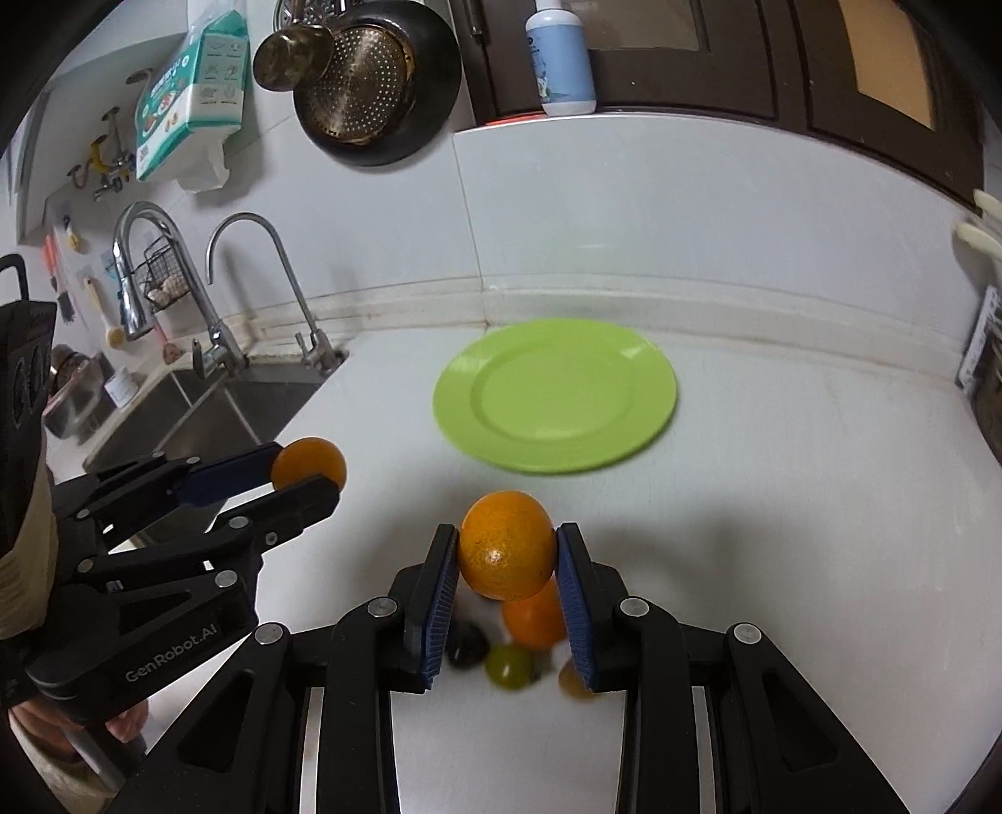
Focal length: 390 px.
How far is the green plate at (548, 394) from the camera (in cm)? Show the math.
Real size ~ 21.3 cm
Opposite edges: (434, 396), (676, 396)
Size in pixels = 676 - 434 = 242 px
Distance from the camera = focal length * real size / size in pixels = 390 * 21.3 / 242 = 34.3 cm
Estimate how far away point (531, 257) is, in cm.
41.1
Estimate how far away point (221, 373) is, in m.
0.60
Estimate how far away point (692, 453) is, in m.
0.27
